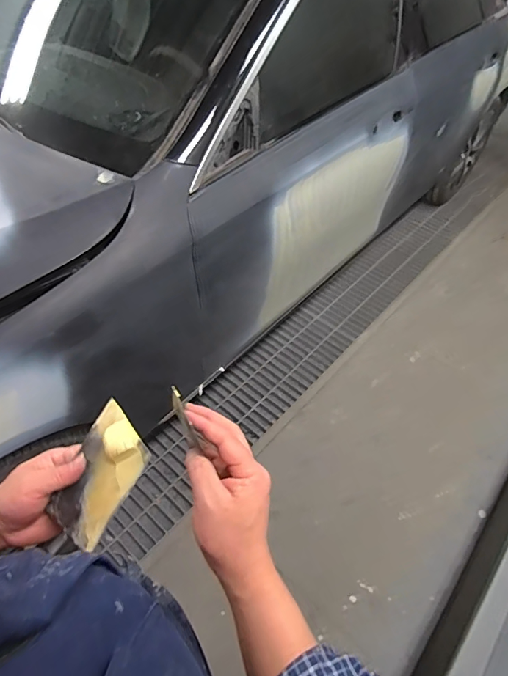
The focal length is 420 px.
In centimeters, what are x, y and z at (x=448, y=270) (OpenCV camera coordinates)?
(98.9, -34.3, 224.9)

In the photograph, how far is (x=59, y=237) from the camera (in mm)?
823

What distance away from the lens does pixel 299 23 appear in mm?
1161

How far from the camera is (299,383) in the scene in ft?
5.797

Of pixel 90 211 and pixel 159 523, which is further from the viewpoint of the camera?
pixel 159 523

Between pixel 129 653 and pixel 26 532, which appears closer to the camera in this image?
pixel 129 653

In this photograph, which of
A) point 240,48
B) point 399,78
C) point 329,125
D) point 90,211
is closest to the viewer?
point 90,211

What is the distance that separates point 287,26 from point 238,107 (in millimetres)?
286

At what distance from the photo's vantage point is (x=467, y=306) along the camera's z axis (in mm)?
2047

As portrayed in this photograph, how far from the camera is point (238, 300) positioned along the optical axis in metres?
1.203

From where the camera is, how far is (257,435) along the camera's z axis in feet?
5.335

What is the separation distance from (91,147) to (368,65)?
3.200 feet

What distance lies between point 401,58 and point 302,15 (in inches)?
20.27

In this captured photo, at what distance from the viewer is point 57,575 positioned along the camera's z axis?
0.306m

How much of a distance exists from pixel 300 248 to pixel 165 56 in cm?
77.2

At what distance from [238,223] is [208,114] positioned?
0.869 feet

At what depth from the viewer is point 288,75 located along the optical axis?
1.180 meters

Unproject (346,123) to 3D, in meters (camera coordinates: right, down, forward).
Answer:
(0.278, -0.651, 1.311)

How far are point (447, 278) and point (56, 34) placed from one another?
2069mm

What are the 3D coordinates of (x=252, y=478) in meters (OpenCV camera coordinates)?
(-0.002, 0.113, 0.340)

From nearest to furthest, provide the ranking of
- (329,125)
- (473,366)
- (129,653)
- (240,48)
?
(129,653)
(240,48)
(329,125)
(473,366)

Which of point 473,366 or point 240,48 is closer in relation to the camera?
point 240,48

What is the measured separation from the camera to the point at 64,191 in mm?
869
